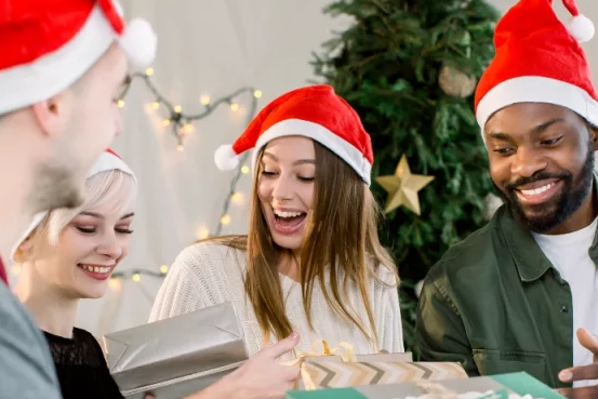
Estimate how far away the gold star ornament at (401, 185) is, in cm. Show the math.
Edge pixels: (404, 156), (404, 208)
Real size ≈ 16.9 cm
Size in pixels = 208 - 156 = 52 px
Focal length ≈ 1000 px
Depth = focal length * real size / size in pixels = 1000 * 16.9 / 52 = 325.0 cm
